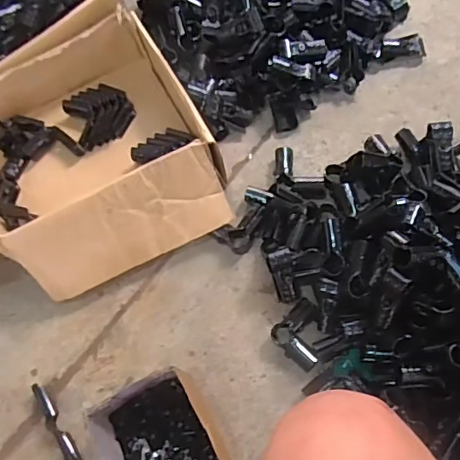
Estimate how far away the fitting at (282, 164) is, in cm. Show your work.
Endpoints: (286, 146), (285, 177)
Physical size: about 5.0 cm
Size in the image = sqrt((286 - 285)^2 + (177 - 146)^2) = 31 px
Focal length: about 510 px
Distance from the camera = focal length * physical size / size in the image = 510 * 5.0 / 31 = 82.3 cm
